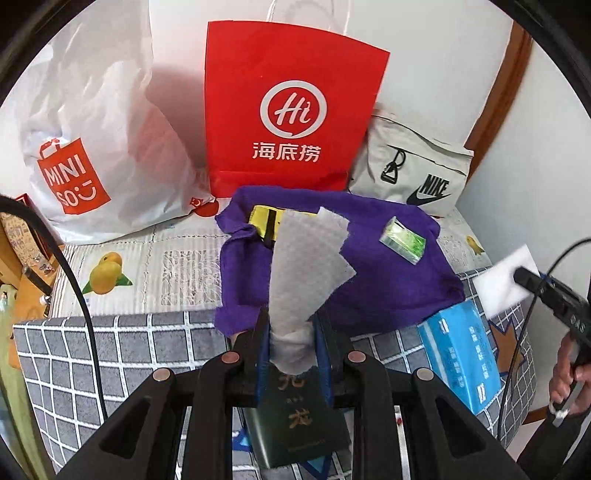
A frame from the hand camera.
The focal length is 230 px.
For my depth test, please say which of the spot at (277, 258) and the spot at (452, 232) is the farther object.
spot at (452, 232)
i need the depth for the spot at (373, 185)
In cm, please.
36.4
Let me know the depth of the spot at (147, 293). In cm, please.
23.4
What's the range from the camera to the spot at (269, 171), in cm?
32.2
Taking depth into account, what's the distance between the spot at (269, 171) and the spot at (452, 232), in cm?
43.1
Determine whether the spot at (340, 207) is positioned at a distance of less than 20 centimeters from the camera. Reply YES or NO.
NO
